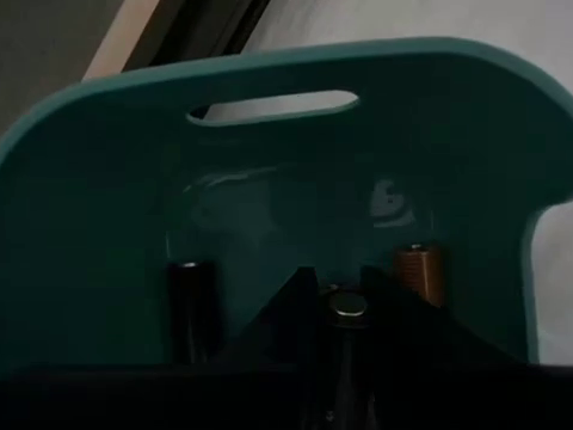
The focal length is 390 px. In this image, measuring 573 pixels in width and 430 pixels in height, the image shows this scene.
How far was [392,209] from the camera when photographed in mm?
109

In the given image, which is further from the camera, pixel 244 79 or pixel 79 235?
pixel 79 235

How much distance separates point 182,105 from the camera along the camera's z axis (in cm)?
7.6

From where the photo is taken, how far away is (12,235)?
73 millimetres

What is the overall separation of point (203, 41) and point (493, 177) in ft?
0.283

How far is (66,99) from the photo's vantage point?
0.064 m

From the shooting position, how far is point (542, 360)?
0.113 metres

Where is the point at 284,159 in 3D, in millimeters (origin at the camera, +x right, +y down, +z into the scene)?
(0, -16, 110)

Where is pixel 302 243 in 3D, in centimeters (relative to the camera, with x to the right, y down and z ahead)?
(0.5, 0.8, 11.5)

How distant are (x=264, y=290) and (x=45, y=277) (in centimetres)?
5.6

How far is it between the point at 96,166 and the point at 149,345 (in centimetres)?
5.3

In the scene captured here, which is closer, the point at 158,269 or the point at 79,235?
the point at 79,235

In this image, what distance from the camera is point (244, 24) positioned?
11.5cm

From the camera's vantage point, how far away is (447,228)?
0.104 meters

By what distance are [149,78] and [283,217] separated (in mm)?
60

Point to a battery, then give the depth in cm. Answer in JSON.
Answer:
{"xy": [346, 307], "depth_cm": 8.8}

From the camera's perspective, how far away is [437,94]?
68mm

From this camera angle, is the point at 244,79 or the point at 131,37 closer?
the point at 244,79
